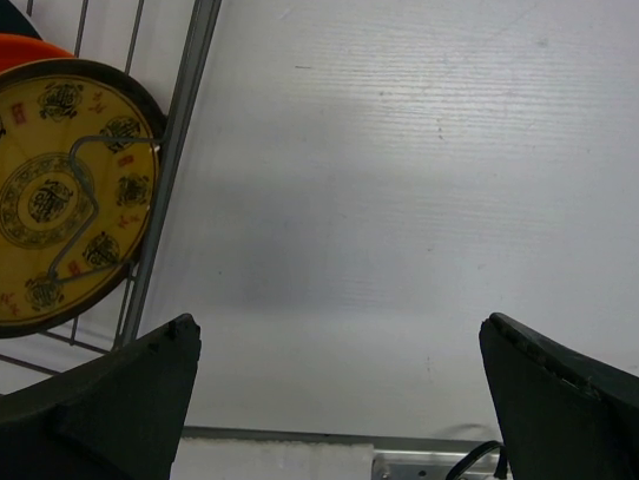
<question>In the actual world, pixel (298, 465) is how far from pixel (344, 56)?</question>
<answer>30.3 cm.</answer>
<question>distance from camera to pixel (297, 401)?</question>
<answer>35.5 cm.</answer>
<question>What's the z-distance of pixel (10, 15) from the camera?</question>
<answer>23.1 cm.</answer>
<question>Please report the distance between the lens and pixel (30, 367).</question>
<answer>35.4 cm.</answer>
